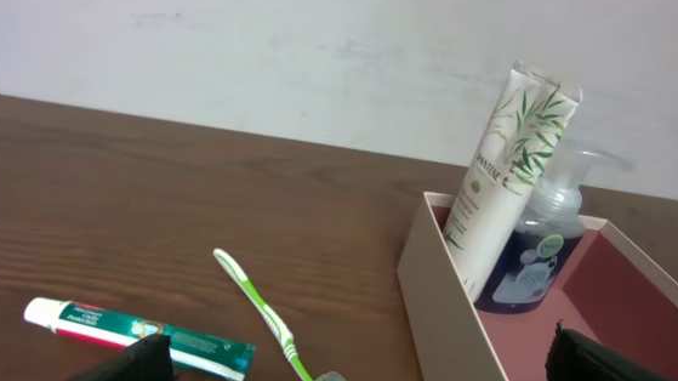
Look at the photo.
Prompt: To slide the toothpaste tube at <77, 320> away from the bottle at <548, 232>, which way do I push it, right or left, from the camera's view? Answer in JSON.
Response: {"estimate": "left"}

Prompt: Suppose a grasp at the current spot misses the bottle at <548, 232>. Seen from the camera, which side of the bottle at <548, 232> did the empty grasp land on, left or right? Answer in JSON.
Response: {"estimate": "left"}

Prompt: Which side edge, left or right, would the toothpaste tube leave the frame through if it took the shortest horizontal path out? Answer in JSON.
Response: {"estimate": "left"}

